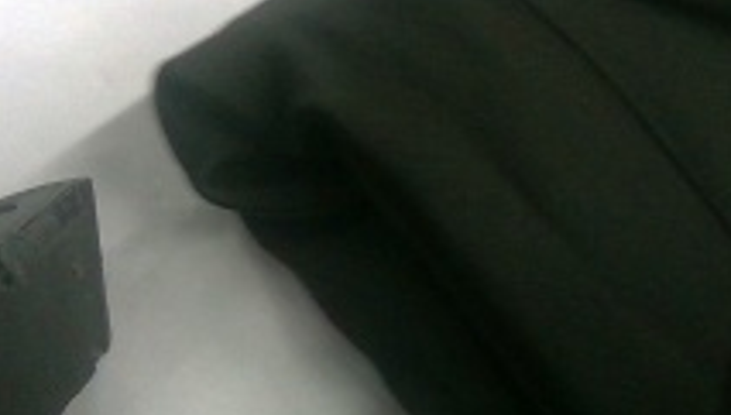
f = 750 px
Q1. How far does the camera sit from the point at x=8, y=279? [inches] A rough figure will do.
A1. Roughly 3 in from the viewpoint.

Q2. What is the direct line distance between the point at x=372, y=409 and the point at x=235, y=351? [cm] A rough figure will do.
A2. Estimated: 2 cm.

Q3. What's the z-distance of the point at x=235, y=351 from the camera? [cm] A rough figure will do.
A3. Approximately 10 cm.

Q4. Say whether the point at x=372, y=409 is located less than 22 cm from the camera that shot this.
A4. Yes

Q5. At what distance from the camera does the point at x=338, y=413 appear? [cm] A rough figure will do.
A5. Maybe 10 cm.

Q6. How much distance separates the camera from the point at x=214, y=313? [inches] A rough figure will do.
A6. Somewhere near 4 in.

